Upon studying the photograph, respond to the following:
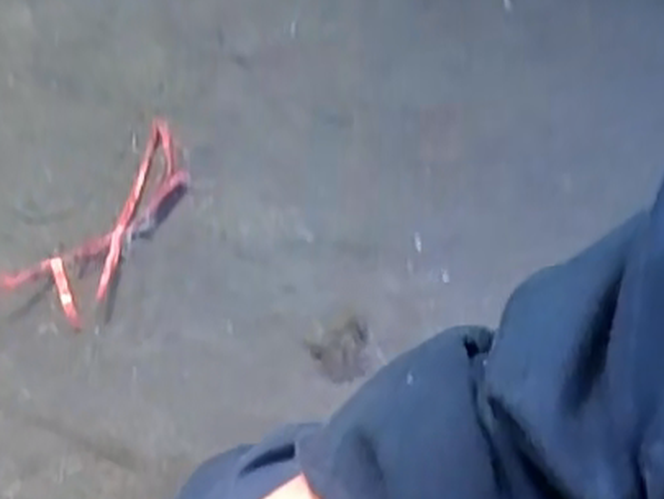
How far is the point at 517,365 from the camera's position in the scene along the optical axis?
0.255 meters

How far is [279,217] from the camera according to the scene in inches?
37.98

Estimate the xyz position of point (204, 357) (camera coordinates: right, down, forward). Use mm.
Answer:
(-121, 101, 897)

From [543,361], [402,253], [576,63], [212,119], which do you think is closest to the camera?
[543,361]

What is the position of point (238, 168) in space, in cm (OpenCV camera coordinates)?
(-10.1, -8.7, 102.7)

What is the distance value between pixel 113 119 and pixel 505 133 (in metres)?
0.450

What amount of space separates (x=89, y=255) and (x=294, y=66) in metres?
0.304

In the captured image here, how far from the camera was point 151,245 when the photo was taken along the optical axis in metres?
0.972

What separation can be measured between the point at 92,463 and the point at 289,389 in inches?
7.57

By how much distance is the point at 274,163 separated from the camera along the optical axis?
3.383 feet

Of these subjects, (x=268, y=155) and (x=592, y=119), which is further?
(x=268, y=155)

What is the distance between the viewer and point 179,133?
105.8cm

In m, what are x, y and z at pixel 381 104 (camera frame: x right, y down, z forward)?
(0.056, -0.166, 1.105)

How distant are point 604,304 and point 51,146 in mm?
896

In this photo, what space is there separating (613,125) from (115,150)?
1.709 ft

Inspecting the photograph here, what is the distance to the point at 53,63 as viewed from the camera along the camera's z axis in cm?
113.7

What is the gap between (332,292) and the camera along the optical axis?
0.943 metres

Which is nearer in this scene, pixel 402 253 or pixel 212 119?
pixel 402 253

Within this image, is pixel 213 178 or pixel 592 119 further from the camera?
pixel 213 178

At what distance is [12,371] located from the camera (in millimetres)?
899

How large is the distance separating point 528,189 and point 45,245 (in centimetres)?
51.1

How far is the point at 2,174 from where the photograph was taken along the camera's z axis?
104.2cm

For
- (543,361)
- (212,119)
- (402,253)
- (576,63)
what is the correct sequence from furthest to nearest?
(212,119), (402,253), (576,63), (543,361)
